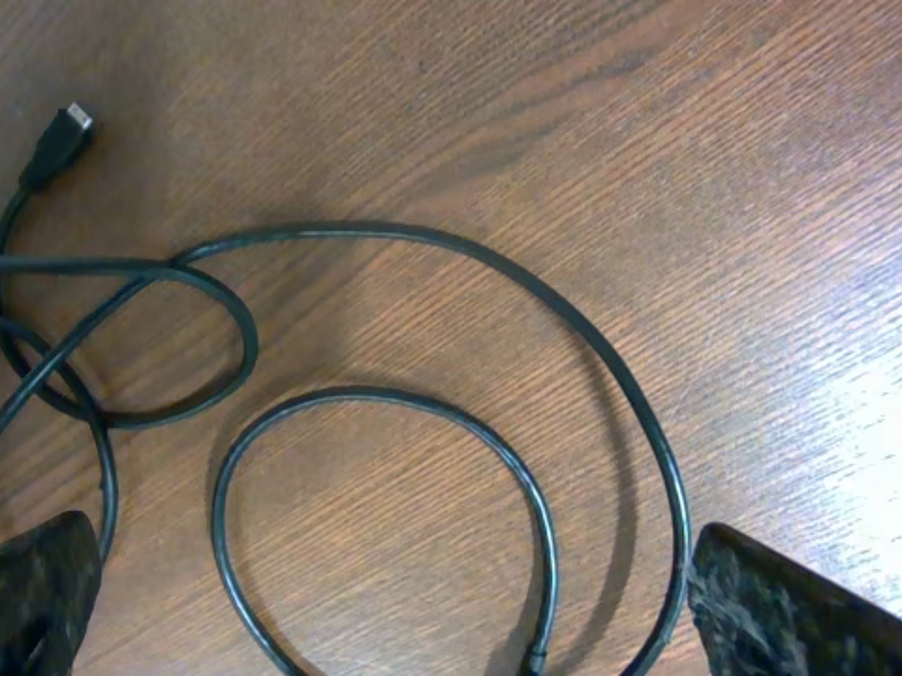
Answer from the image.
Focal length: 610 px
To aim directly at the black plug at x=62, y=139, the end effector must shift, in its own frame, up.
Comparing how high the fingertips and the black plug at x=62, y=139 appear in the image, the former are lower.
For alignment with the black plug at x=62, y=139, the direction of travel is left.
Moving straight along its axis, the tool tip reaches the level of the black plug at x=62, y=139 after 20 centimeters.
